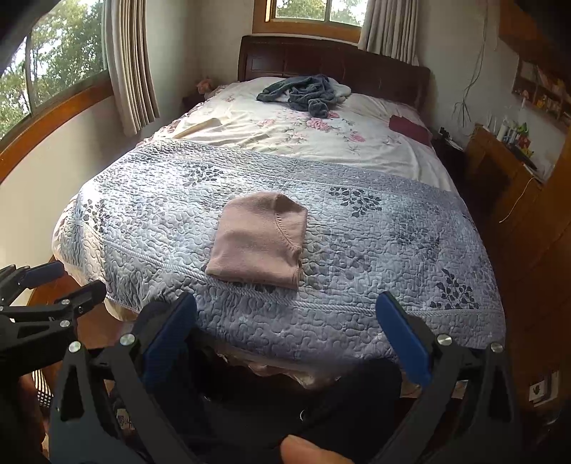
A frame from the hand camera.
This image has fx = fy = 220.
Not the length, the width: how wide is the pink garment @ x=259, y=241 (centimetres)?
21.9
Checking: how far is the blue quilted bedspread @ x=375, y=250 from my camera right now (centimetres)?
57.8
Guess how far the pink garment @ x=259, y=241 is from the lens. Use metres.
0.521
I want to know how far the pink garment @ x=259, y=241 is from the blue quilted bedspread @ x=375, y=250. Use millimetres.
321
